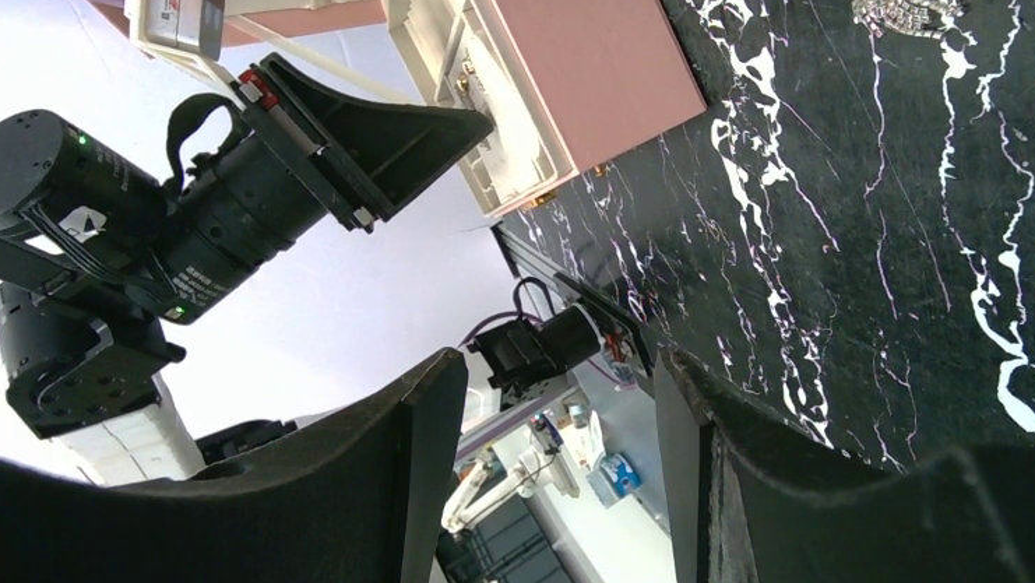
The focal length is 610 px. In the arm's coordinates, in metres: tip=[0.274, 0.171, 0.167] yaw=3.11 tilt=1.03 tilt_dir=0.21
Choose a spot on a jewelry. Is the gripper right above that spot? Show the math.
Jewelry: at (897, 2)
Where the gripper would land: (972, 115)
Error right in the picture ~ -0.040 m
Error up in the picture ~ 0.017 m
Picture right, in the arm's axes = (cos(yaw), sin(yaw)) = (cos(3.11), sin(3.11)) = (-1.000, 0.032)
Picture up, in the arm's axes = (-sin(yaw), cos(yaw)) = (-0.032, -1.000)
Move = error right * picture right + error up * picture up = -0.040 * (-1.000, 0.032) + 0.017 * (-0.032, -1.000) = (0.039, -0.018) m
New position = tip + move = (0.274, 0.171) + (0.039, -0.018) = (0.313, 0.153) m
Length of the move = sqrt(0.039**2 + (-0.018)**2) = 0.043 m
Lined up (within 0.02 m)? 0.043 >= 0.02, so no
